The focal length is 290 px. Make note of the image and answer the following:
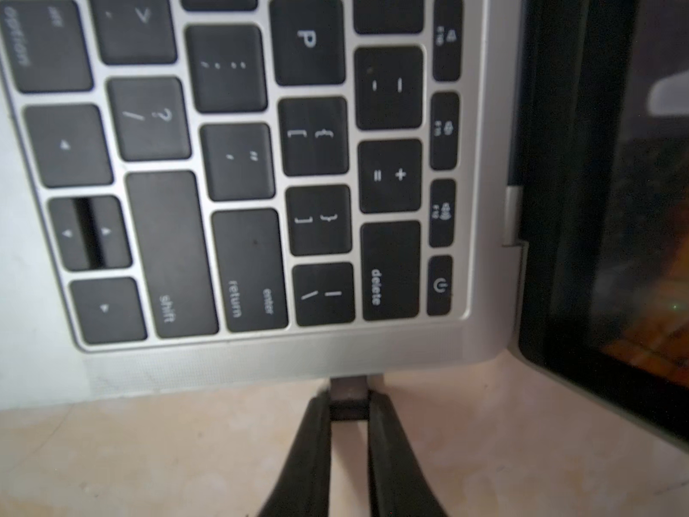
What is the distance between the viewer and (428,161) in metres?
0.070

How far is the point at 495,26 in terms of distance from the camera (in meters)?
0.064

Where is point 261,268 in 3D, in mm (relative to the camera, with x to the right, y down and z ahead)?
(-21, 2, 74)

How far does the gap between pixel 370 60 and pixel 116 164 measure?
62 mm

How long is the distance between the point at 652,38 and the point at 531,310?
0.058m

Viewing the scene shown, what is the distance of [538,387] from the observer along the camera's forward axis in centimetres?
10.1

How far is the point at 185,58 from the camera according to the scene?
0.062 m

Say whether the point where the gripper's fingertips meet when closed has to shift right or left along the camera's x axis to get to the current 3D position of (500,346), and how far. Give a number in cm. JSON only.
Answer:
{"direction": "right", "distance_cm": 4.5}

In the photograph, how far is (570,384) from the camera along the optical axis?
0.242ft

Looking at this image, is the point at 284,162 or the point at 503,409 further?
the point at 503,409

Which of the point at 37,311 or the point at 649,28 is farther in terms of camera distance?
the point at 37,311

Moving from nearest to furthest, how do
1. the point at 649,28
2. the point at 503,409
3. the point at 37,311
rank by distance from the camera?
the point at 649,28
the point at 37,311
the point at 503,409

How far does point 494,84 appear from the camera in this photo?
0.067 m

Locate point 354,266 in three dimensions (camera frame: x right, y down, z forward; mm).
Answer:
(3, 2, 76)

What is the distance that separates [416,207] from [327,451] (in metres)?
0.070

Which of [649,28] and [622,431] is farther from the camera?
[622,431]

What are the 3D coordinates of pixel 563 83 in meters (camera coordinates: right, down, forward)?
(0.050, -0.037, 0.065)

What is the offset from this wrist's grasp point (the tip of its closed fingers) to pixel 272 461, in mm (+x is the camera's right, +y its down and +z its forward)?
(-26, 16, 5)

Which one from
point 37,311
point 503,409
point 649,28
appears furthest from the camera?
point 503,409

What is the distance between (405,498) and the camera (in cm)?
6.1

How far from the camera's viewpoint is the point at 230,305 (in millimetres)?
76

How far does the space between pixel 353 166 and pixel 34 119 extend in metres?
0.070

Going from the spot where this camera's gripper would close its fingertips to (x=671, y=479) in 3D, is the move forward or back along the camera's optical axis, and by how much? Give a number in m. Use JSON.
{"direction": "forward", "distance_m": 0.021}

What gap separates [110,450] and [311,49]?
0.415ft

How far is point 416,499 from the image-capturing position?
6.1cm

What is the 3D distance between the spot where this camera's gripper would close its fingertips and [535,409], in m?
0.067

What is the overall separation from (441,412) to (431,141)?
3.28 inches
